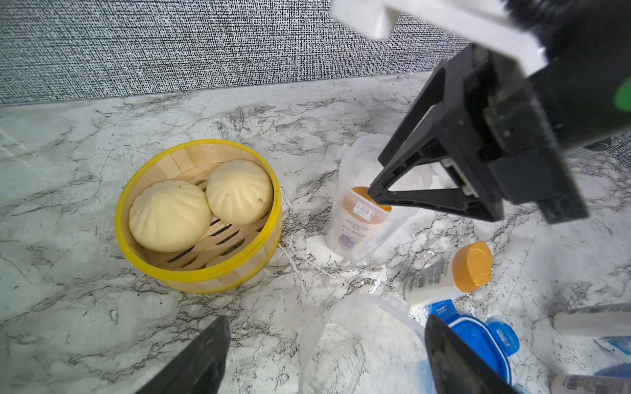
nearer the camera? point x=341, y=203 or point x=523, y=315

point x=341, y=203

What's the 3D distance point x=572, y=37 to point x=183, y=230?

282 mm

If I'm looking through this camera, how far away is point x=572, y=37?

72 mm

When you look at this photo, can you tell me which of the two, point x=274, y=246 or point x=183, y=230, is positioned farther away from the camera that took it?

point x=274, y=246

In three-dimensional space, how far apart are point x=215, y=201 and point x=274, y=246?

81 mm

Can you tell how far point x=215, y=201 is from the camera?

239 mm

Is point x=82, y=251 less than 100 mm out from the lens?

no

Between point x=523, y=315 and point x=82, y=251, how far is it?

534 mm

